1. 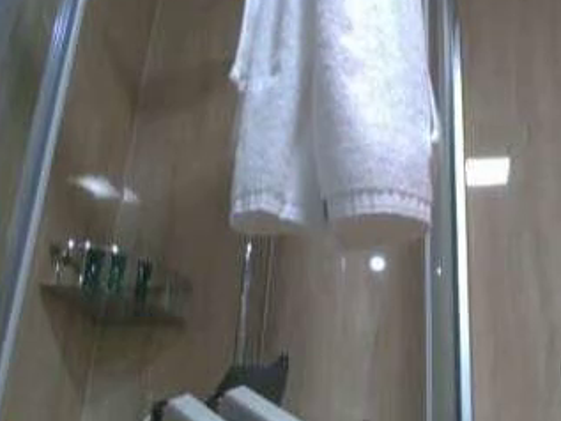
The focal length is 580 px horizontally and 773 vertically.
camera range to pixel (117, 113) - 5 feet
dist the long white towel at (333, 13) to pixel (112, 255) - 3 feet
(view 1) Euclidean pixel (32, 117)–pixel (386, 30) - 1 foot
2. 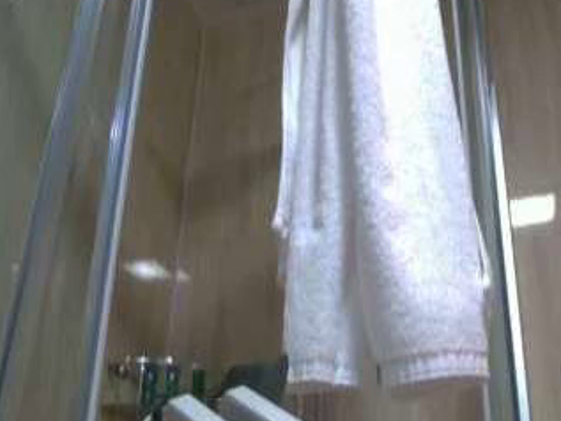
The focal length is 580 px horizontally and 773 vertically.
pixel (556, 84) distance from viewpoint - 4 feet
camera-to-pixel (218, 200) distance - 5 feet
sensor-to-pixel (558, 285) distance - 4 feet
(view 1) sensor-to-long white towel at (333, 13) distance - 2 feet
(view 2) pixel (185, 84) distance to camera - 6 feet
